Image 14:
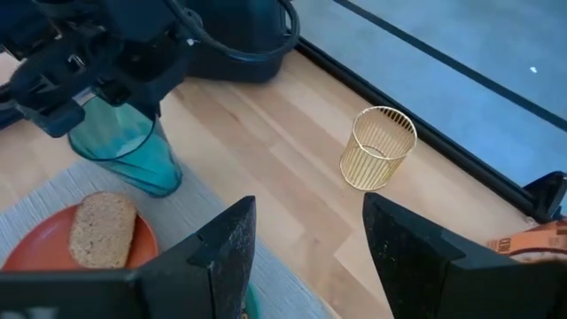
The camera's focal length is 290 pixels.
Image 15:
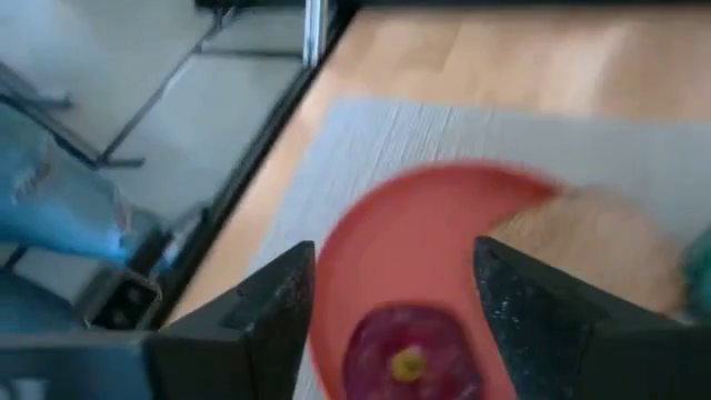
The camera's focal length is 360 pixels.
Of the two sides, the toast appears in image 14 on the left.
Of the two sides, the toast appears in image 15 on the right.
